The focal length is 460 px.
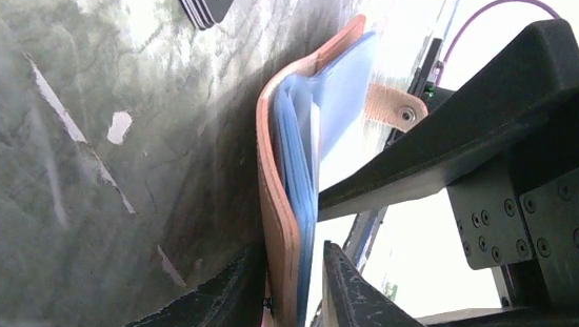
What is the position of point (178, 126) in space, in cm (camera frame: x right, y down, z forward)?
(-2.8, -0.9, 11.6)

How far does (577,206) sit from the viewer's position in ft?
0.41

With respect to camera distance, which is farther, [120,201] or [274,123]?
[274,123]

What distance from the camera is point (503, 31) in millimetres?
707

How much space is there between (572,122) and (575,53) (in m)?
0.03

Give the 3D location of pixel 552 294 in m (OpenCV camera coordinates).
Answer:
(0.085, 0.042, 0.139)

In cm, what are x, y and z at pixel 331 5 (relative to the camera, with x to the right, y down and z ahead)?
(1.8, -6.6, 19.6)

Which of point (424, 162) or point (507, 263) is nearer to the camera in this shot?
point (424, 162)

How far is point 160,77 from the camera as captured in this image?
105 millimetres

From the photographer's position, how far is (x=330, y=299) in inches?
3.89

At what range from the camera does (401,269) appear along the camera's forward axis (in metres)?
0.82

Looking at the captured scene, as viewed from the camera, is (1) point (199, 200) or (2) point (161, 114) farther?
(1) point (199, 200)

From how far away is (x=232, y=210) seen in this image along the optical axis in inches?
6.17

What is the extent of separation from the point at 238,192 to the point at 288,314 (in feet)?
0.16

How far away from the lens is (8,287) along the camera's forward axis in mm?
81

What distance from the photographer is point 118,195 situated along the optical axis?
101 mm

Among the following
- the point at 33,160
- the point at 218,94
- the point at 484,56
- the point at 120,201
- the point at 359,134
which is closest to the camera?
the point at 33,160

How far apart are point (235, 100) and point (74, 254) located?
66 mm

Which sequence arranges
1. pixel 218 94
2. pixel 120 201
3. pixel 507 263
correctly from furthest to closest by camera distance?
1. pixel 507 263
2. pixel 218 94
3. pixel 120 201

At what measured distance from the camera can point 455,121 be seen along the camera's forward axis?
142 mm

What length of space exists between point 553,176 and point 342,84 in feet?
0.26
